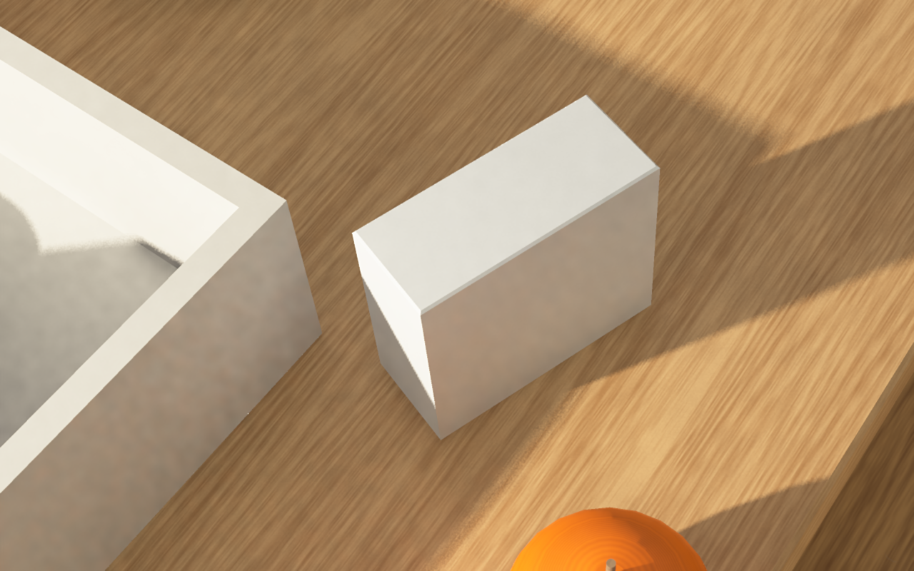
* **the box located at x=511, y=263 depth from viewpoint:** 17.5 in
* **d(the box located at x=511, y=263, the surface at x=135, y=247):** 6.4 in
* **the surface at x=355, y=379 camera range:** 20.2 in
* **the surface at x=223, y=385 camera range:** 19.1 in
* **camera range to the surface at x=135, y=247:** 21.4 in
